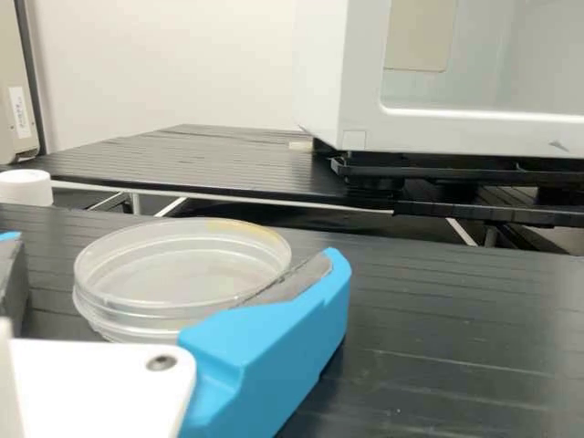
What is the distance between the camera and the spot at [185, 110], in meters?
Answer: Depth: 0.918 meters.
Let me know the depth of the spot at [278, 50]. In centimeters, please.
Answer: Close to 85.7 centimeters.
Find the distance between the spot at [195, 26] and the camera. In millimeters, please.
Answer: 860 millimeters from the camera.
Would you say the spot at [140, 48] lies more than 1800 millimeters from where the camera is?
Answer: No
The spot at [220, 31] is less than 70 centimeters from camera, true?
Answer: No
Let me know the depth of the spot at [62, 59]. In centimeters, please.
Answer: The camera is 91.3 centimeters from the spot at [62, 59].
